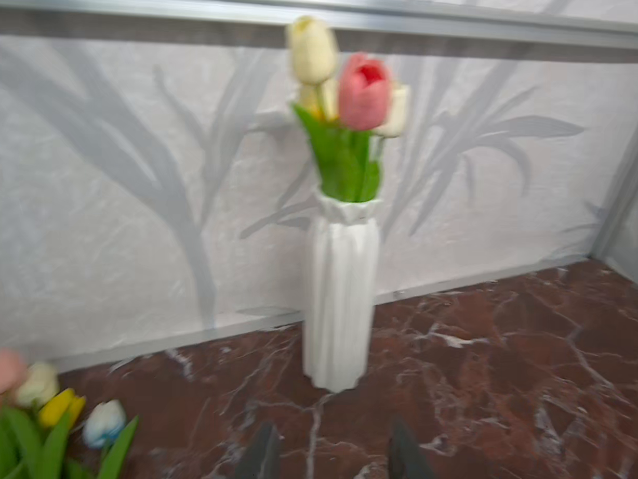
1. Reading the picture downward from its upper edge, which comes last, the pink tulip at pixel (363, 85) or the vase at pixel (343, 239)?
the vase
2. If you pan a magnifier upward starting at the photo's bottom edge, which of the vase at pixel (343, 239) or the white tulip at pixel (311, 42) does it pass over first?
the vase
